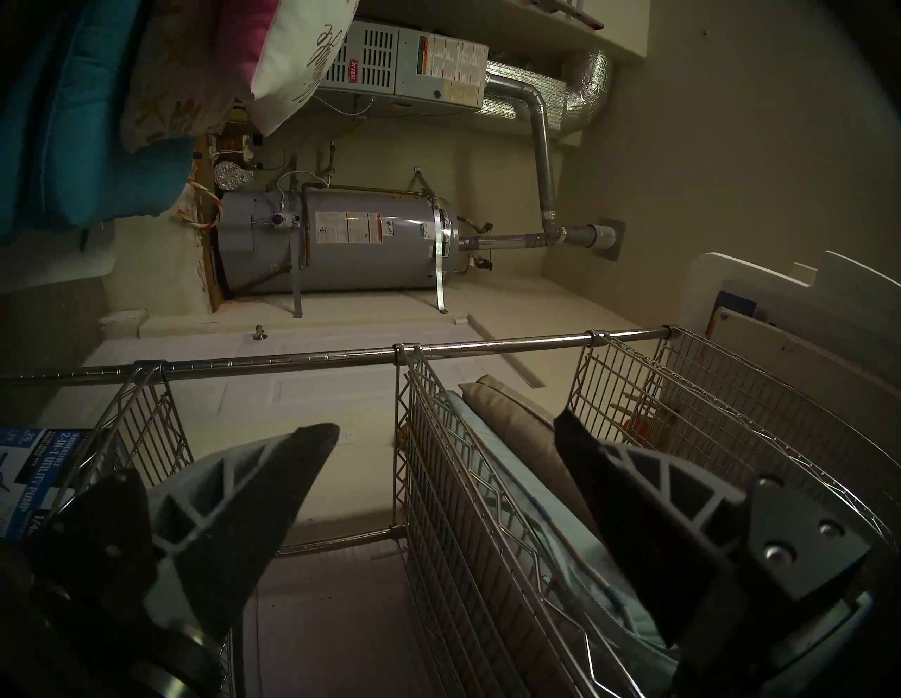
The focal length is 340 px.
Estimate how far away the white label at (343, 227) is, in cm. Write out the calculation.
True size ≈ 38.2 cm
Endpoints: (315, 227), (382, 227)
Apparent size = 382 - 315 = 67 px
Depth = focal length × true size / apparent size = 340 × 38.2 / 67 = 193.9 cm
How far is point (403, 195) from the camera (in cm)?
216.0
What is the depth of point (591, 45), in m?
1.881
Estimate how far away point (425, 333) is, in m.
1.857
